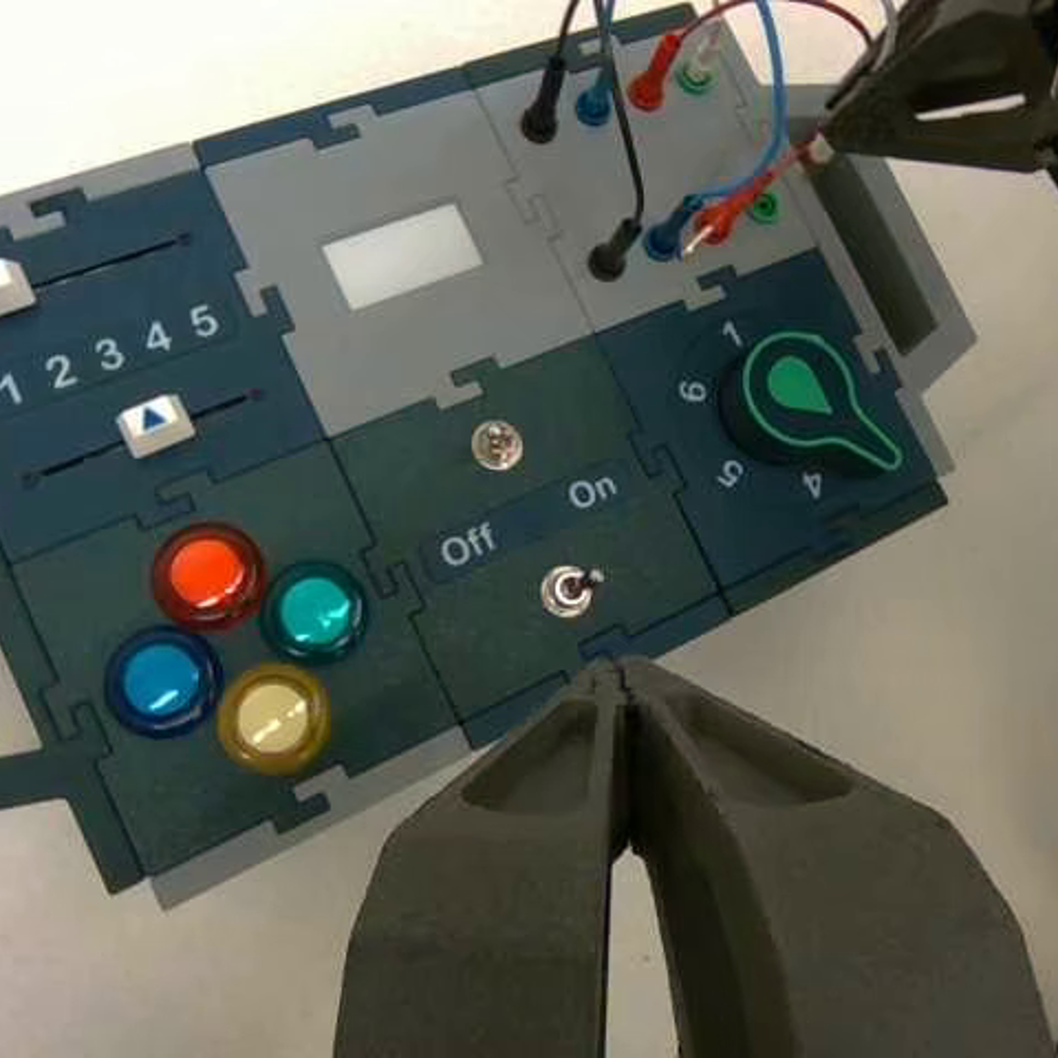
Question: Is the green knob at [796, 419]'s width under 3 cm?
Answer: no

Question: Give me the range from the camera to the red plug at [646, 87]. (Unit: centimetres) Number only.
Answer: 34.8

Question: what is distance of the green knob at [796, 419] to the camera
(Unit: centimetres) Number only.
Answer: 32.2

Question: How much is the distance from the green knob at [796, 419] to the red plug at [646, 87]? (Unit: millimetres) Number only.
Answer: 137

